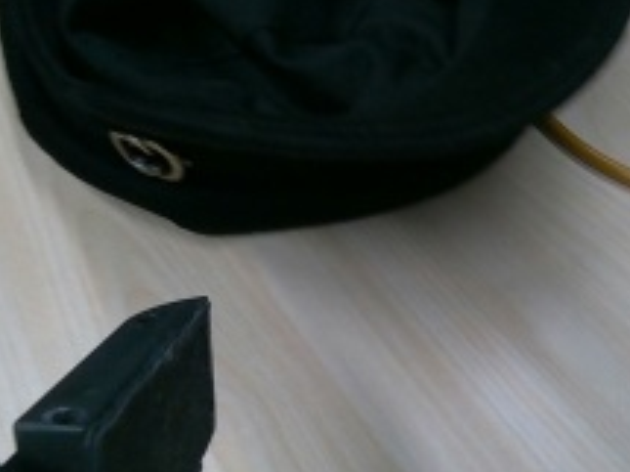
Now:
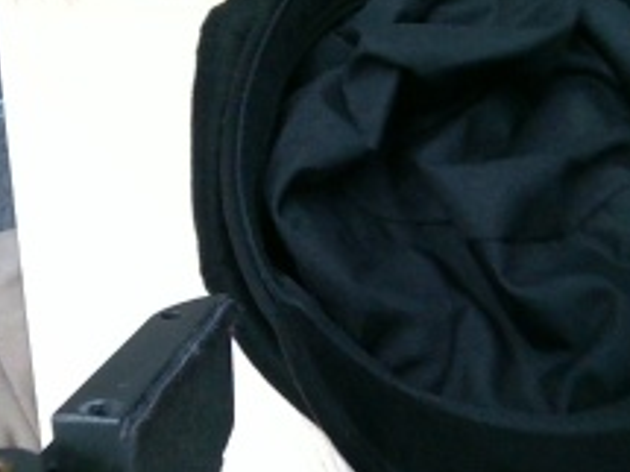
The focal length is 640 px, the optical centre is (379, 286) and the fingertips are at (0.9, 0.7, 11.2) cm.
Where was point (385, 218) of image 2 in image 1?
[187, 64]
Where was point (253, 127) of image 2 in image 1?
out of view
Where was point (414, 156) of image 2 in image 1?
out of view
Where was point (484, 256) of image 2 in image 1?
[256, 45]
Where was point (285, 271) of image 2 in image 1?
[83, 75]
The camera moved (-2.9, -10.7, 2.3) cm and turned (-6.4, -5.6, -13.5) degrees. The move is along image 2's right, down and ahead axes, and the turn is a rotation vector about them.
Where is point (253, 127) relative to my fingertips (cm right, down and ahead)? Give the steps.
Match in image 1: out of view, so can't triangulate
Estimated depth ≈ 19.7 cm
Right of the camera = (x - centre x) · depth / focal length = (253 - 379) · 19.7 / 640 = -3.9 cm
Down from the camera = (y - centre y) · depth / focal length = (127 - 286) · 19.7 / 640 = -4.9 cm
From the fingertips = (right, down, depth) - fingertips = (-3.9, -4.9, 19.7) - (0.9, 0.7, 11.2) = (-4.8, -5.6, 8.5) cm
Would the fingertips close on that exact spot? no
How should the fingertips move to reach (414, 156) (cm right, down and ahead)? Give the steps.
Match in image 1: out of view, so can't triangulate
Estimated depth ≈ 21.2 cm
Right of the camera = (x - centre x) · depth / focal length = (414 - 379) · 21.2 / 640 = 1.2 cm
Down from the camera = (y - centre y) · depth / focal length = (156 - 286) · 21.2 / 640 = -4.3 cm
From the fingertips = (right, down, depth) - fingertips = (1.2, -4.3, 21.2) - (0.9, 0.7, 11.2) = (0.3, -5.0, 10.0) cm
Would the fingertips close on that exact spot? no
